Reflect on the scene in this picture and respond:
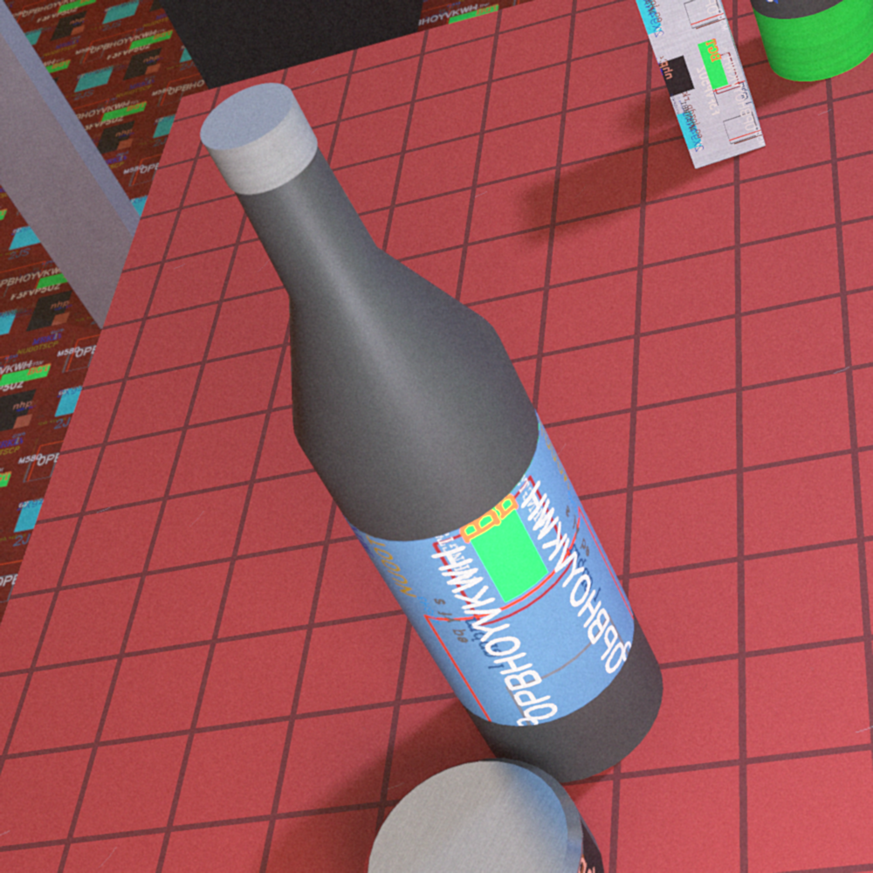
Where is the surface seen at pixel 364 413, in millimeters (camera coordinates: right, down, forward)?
(-23, -7, 562)

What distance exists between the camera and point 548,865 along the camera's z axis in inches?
24.64

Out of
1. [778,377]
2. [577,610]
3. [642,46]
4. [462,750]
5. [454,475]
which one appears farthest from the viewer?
[642,46]

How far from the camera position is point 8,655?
33.98 inches

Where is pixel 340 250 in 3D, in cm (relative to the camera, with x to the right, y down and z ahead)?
(-2.9, -5.6, 54.0)

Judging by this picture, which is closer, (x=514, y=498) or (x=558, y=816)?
(x=514, y=498)

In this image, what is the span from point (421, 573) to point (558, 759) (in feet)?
0.39

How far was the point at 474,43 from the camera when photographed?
1086 millimetres

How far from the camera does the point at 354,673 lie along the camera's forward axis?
2.527 feet

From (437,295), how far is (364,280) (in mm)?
34

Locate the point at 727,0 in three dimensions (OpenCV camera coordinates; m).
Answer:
(0.166, -0.249, 1.015)

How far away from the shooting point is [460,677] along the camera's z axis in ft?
2.15

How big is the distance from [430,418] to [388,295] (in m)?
0.04

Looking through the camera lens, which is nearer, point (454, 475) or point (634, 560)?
point (454, 475)

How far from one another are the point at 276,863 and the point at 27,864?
0.12 metres

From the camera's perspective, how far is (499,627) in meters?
0.62

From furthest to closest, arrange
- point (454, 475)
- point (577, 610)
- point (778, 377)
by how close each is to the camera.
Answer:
point (778, 377) → point (577, 610) → point (454, 475)

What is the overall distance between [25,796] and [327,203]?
38.0cm

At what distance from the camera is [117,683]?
2.694ft

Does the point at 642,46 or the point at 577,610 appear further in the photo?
the point at 642,46

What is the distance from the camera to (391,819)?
0.67 metres

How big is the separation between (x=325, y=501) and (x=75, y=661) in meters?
0.14

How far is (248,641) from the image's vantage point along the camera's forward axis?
808 mm
